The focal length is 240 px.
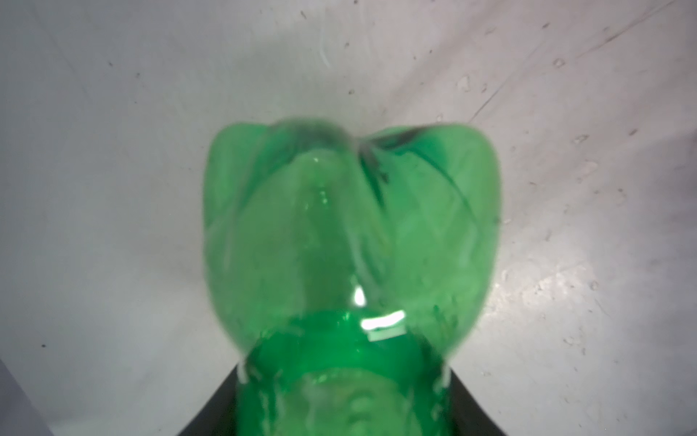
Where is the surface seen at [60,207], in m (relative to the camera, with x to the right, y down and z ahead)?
(-0.153, -0.003, 0.132)

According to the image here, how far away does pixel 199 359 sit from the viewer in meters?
0.14

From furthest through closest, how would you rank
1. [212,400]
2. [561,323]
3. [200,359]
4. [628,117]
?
[200,359] > [561,323] > [628,117] > [212,400]

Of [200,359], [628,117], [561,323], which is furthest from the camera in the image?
[200,359]

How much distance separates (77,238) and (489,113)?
0.695ft

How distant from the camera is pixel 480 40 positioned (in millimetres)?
86

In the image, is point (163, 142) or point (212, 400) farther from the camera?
point (163, 142)

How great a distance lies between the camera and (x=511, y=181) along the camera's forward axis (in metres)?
0.10

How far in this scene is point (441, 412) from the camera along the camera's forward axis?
0.202ft

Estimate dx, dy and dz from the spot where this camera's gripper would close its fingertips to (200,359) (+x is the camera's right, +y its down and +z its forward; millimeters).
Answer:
(-83, 28, 47)

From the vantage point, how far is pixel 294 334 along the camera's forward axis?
0.08 meters

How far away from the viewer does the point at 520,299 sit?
0.10 metres

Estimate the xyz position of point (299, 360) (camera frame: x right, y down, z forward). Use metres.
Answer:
(-0.012, 0.039, 0.069)

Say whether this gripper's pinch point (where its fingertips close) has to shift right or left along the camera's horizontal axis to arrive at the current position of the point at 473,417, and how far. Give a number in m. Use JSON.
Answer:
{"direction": "right", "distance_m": 0.031}

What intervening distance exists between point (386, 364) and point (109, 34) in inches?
6.47

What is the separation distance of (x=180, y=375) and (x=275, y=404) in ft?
0.41

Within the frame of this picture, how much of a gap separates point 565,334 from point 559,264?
0.103 ft

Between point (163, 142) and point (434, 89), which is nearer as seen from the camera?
point (434, 89)

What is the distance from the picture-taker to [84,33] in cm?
10.8

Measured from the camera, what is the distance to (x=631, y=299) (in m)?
0.10

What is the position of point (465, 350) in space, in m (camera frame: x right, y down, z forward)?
(0.057, 0.060, 0.115)

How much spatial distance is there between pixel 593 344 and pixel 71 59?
26.0 cm

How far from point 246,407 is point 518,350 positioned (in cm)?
11.5

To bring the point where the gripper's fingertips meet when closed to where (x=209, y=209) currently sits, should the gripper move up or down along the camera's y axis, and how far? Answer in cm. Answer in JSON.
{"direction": "up", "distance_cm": 5.3}

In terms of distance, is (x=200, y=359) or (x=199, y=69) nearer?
(x=199, y=69)

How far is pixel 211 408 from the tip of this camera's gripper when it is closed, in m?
0.05

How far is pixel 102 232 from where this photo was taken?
13.1 cm
